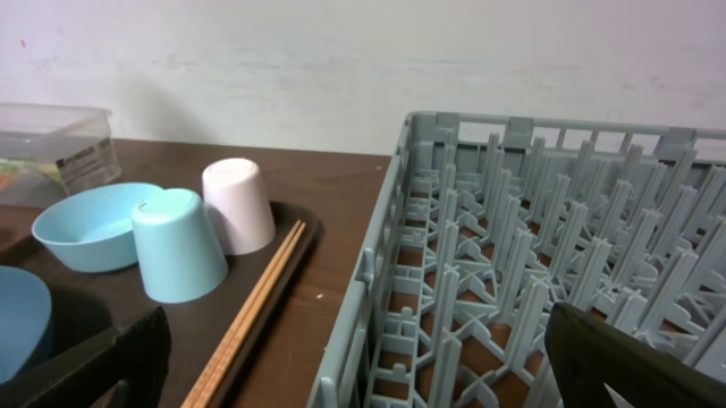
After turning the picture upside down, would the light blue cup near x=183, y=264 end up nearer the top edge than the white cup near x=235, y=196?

yes

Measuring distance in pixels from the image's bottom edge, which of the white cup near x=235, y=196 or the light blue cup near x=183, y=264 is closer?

the light blue cup

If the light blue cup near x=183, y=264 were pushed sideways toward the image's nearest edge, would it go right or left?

left

